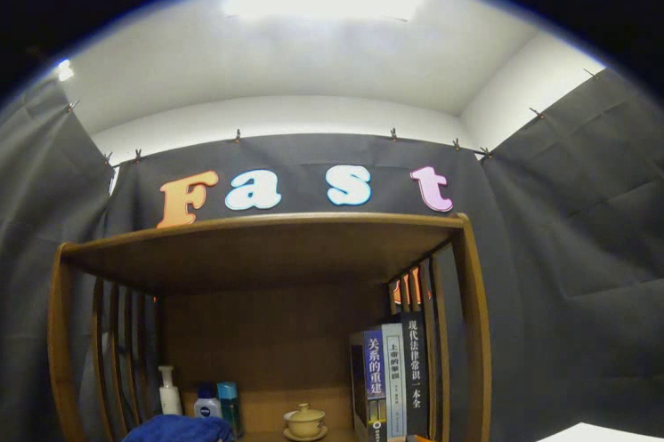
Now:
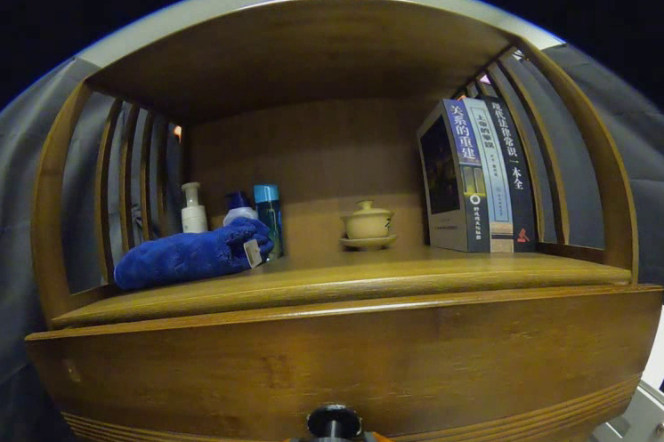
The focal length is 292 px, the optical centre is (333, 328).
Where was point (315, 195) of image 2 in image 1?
[265, 383]
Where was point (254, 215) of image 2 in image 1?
[218, 410]
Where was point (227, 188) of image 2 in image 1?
[195, 373]
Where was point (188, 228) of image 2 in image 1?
[166, 407]
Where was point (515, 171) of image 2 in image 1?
[415, 392]
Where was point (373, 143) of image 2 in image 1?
[315, 337]
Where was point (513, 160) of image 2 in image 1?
[415, 383]
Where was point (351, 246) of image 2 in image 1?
[292, 440]
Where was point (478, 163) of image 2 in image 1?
[383, 395]
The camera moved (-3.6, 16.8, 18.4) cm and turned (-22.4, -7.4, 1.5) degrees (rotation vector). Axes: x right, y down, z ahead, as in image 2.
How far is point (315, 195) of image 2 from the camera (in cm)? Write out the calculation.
Match in image 1: (265, 383)
Lens distortion: too large to triangulate
Depth ≈ 48.2 cm
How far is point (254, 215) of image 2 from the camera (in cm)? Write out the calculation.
Match in image 1: (218, 410)
Lens distortion: too large to triangulate
Depth ≈ 43.9 cm
